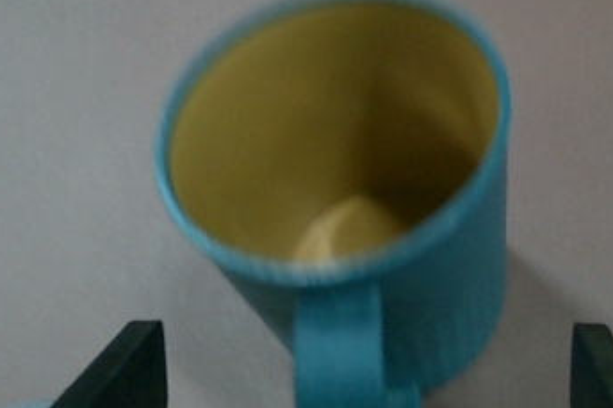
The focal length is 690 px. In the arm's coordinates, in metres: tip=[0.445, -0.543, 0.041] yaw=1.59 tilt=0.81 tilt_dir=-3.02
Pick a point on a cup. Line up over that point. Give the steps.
Cup: pixel (344, 184)
Spot straight below the gripper: (368, 363)
Offset right in the image ≈ -0.016 m
Offset up in the image ≈ 0.074 m
Image right, in the arm's axes = (cos(yaw), sin(yaw)) = (cos(1.59), sin(1.59)) = (-0.019, 1.000)
Image up, in the arm's axes = (-sin(yaw), cos(yaw)) = (-1.000, -0.019)
Move = offset right · image right + offset up · image up = -0.016 · (-0.019, 1.000) + 0.074 · (-1.000, -0.019) = (-0.074, -0.017) m
Target = tip + move = (0.445, -0.543) + (-0.074, -0.017) = (0.371, -0.560) m
Length of the move = √((-0.074)² + (-0.017)²) = 0.076 m
Lined up before moving (within 0.02 m)? 0.076 ≥ 0.02, so no
